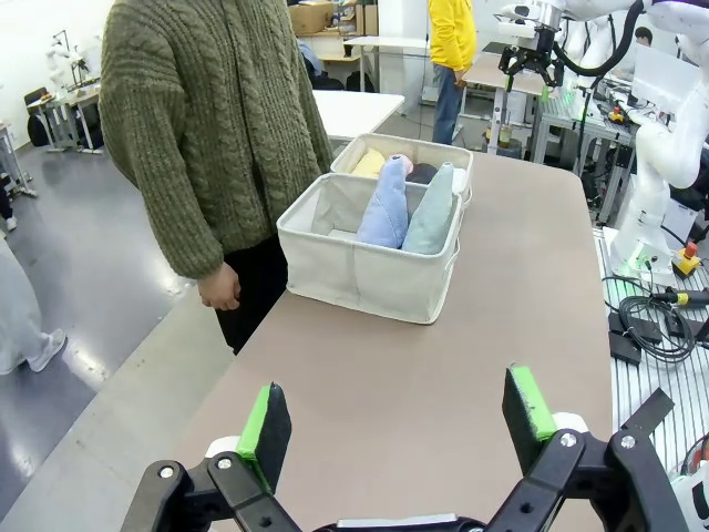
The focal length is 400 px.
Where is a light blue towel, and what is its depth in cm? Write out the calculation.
Pixel: (384, 222)
Opposite edges: (372, 196), (406, 208)
Size in the image = sqrt((406 - 372)**2 + (208 - 196)**2) = 36 px
Actual size ~ 6.4 cm
Depth = focal length * actual size / size in the image = 400 * 6.4 / 36 = 71.1 cm
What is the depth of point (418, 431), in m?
0.51
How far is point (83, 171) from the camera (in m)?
3.42
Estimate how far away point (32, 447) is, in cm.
126.6
